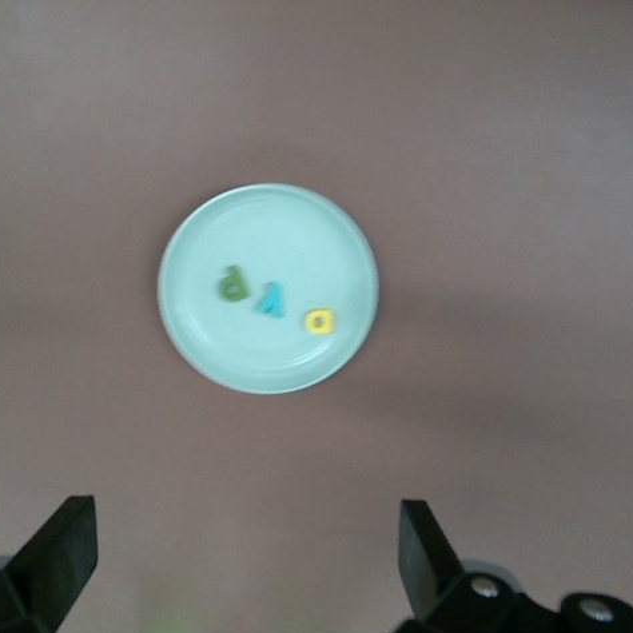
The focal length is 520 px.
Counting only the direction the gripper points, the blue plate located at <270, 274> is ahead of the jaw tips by 336 millimeters.
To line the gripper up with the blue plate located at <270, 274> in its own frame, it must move 67 millimeters up.
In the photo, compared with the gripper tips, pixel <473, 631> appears lower.
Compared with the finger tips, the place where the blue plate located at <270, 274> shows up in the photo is higher.
